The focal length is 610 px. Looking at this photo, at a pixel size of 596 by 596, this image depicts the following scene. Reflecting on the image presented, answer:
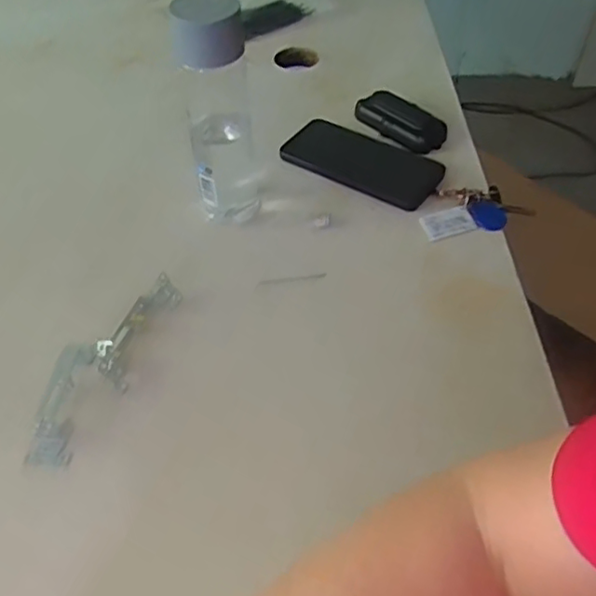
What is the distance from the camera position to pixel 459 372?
502mm

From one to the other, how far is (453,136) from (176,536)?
0.493 metres

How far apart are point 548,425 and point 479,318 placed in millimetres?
102

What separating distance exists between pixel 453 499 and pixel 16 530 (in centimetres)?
29.2

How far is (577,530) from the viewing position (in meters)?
0.291

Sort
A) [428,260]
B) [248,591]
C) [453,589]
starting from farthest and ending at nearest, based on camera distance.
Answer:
[428,260]
[248,591]
[453,589]

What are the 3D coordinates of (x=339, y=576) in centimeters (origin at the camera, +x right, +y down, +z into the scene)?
(2.1, 14.4, 31.6)

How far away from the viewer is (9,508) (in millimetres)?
420

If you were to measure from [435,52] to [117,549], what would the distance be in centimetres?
65.7

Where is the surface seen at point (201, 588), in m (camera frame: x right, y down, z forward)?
(-0.065, 0.195, 0.413)

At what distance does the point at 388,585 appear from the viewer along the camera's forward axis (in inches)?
12.19

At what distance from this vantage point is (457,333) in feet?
1.681

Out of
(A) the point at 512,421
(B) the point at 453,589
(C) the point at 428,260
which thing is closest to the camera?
(B) the point at 453,589

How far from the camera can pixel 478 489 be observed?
338mm

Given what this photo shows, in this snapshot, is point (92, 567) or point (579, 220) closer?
point (92, 567)

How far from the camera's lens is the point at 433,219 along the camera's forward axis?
59.3cm

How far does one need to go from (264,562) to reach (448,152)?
0.454m

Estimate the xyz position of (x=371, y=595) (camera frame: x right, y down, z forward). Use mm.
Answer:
(37, 149, 308)

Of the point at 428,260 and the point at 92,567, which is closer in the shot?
the point at 92,567

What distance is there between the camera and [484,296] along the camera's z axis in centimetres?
52.4

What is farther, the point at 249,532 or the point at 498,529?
the point at 249,532

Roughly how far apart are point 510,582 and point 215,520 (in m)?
0.203

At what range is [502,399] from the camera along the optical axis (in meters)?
0.481
